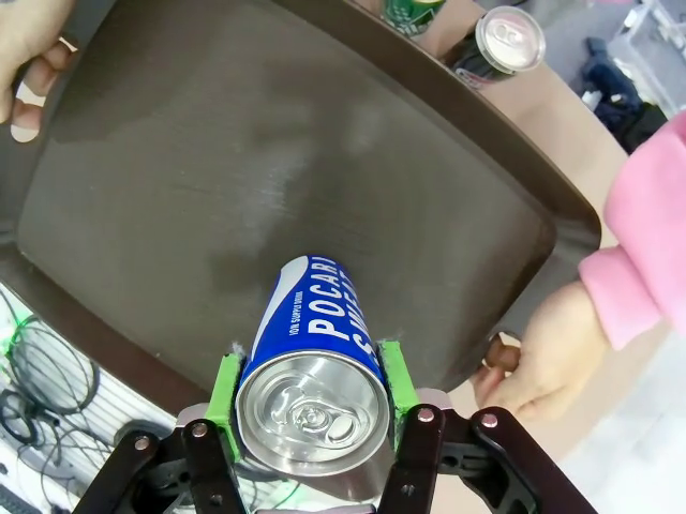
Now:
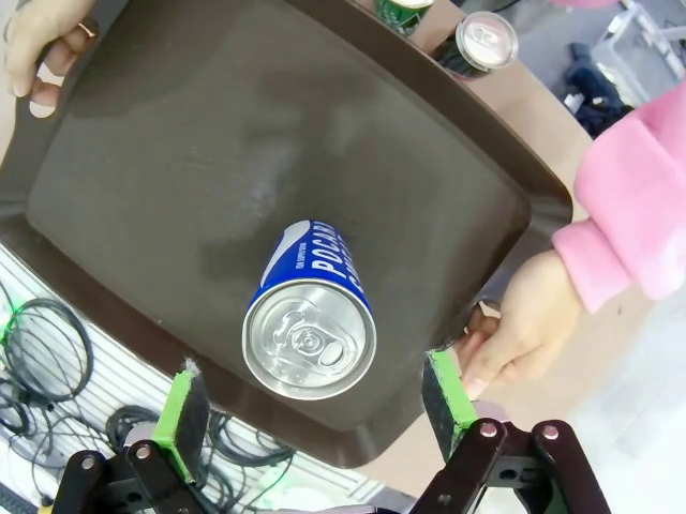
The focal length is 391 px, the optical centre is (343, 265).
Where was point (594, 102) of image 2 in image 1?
[612, 99]
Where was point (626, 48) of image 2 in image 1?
[643, 43]
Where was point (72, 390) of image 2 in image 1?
[79, 403]
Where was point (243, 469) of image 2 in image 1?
[255, 483]
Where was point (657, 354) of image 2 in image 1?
[676, 357]
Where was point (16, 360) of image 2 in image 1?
[22, 373]
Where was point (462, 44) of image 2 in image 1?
[483, 43]
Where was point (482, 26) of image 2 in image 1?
[505, 22]
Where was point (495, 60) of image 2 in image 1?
[521, 62]
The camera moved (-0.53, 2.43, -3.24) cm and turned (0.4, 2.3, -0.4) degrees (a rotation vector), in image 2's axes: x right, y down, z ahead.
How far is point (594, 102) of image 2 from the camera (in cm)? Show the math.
Match in image 1: (612, 99)
Lens distortion: too large to triangulate
Depth by eye ≈ 107.8 cm
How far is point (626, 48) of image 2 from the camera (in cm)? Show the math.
Match in image 1: (643, 43)
Lens distortion: too large to triangulate
Depth by eye ≈ 113.5 cm
